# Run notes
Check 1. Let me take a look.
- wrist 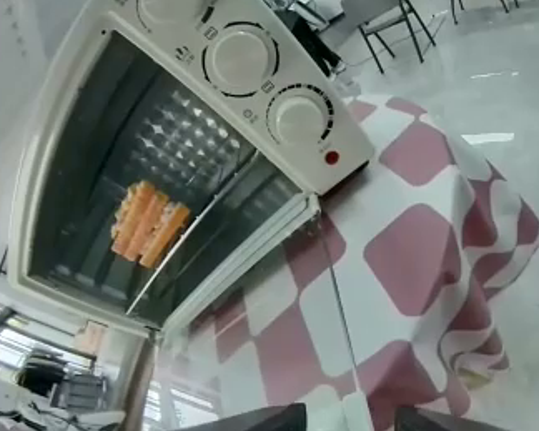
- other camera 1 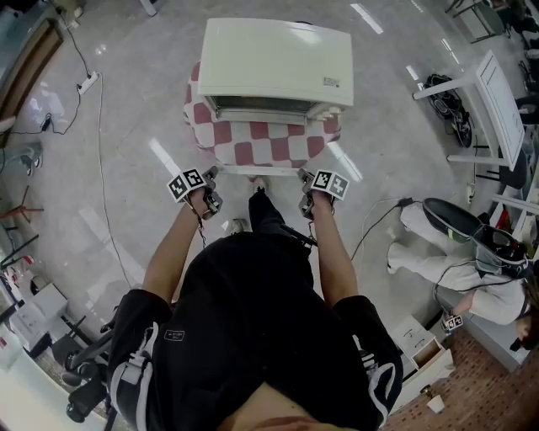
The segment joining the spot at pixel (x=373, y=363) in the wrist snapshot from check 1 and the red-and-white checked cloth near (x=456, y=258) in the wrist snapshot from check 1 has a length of 0.094 meters.
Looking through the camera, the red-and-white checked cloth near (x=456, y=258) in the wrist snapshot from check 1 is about 0.138 meters away.
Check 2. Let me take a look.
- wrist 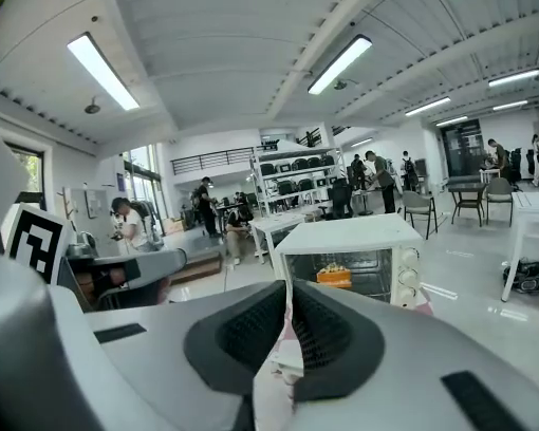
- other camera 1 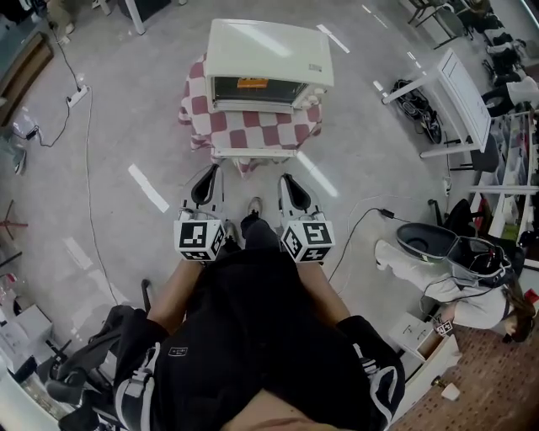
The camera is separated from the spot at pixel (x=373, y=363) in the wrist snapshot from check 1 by 0.133 meters.
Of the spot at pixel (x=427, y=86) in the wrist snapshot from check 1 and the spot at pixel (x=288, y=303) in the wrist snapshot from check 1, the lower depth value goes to the spot at pixel (x=288, y=303) in the wrist snapshot from check 1.
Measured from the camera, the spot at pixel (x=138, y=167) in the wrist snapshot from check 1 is 0.285 meters away.
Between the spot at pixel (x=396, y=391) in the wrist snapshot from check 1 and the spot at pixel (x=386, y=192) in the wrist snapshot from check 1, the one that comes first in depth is the spot at pixel (x=396, y=391) in the wrist snapshot from check 1.
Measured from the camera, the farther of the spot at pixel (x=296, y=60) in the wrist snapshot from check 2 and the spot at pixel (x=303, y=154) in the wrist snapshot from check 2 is the spot at pixel (x=303, y=154) in the wrist snapshot from check 2.
